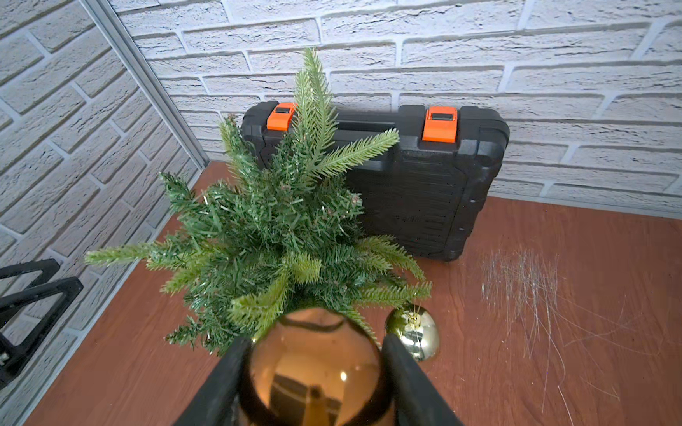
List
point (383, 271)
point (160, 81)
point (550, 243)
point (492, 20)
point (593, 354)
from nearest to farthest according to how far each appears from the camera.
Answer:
1. point (383, 271)
2. point (492, 20)
3. point (593, 354)
4. point (550, 243)
5. point (160, 81)

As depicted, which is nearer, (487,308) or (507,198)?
(487,308)

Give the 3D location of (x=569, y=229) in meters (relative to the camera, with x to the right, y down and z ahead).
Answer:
(0.426, 0.027, 0.537)

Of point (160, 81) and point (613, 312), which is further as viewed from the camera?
point (160, 81)

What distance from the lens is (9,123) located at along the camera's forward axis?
1.349 feet

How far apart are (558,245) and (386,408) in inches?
23.05

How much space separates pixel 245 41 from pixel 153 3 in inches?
8.19

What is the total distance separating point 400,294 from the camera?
0.248m

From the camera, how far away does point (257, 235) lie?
23.6 centimetres

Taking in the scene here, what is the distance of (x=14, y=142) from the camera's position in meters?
0.423

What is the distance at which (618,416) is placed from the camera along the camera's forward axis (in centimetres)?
38.8

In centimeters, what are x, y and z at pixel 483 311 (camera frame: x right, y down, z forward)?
(23.7, 15.3, 47.4)

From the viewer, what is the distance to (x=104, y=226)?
1.997ft

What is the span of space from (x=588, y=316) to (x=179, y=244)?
23.05 inches

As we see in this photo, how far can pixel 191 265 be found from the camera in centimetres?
18.9

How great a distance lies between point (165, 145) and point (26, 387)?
1.945ft

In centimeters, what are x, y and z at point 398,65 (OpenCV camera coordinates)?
(10.0, -24.9, 47.2)

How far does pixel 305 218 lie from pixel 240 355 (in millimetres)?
135

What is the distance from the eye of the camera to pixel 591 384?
1.337 ft

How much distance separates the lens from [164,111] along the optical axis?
27.20 inches

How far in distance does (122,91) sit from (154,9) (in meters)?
0.212

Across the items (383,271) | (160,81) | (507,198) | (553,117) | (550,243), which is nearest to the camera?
(383,271)

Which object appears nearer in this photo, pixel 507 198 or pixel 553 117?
pixel 553 117
